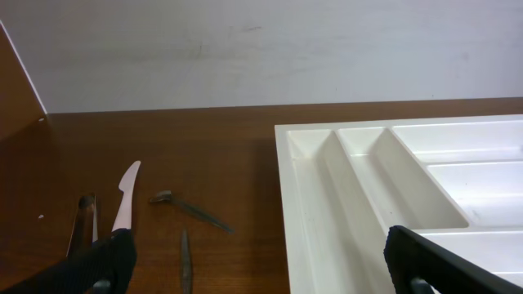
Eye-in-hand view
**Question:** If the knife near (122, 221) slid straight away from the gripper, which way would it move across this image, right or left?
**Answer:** left

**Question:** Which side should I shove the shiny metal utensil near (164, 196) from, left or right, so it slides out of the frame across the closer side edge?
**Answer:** right

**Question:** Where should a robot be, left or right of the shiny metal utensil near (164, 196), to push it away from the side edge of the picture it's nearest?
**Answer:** left

